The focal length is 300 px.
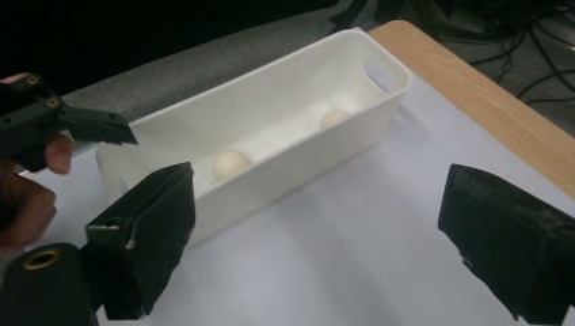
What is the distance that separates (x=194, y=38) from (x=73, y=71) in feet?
1.531

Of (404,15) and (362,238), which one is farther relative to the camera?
(404,15)

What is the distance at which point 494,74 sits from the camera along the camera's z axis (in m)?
1.245

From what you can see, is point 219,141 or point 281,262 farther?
point 219,141

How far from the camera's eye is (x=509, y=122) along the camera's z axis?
0.377 metres

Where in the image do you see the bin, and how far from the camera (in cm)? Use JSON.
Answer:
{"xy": [285, 116], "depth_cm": 35.8}

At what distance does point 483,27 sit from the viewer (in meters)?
1.398

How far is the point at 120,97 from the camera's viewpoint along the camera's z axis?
4.209 ft

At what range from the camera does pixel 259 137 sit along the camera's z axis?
0.353m

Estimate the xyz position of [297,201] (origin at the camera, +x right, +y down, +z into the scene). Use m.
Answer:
(0.011, 0.042, 0.315)

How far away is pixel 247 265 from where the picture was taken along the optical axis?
0.284 m

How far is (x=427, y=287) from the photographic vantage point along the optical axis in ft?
0.877

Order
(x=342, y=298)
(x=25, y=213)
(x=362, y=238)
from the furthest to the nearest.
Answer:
(x=362, y=238), (x=342, y=298), (x=25, y=213)

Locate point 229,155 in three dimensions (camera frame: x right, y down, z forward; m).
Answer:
(-0.065, -0.008, 0.335)

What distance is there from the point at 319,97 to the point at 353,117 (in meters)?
0.121

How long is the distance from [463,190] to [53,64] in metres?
1.343

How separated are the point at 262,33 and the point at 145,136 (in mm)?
1334

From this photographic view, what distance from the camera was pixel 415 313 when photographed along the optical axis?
0.257 m
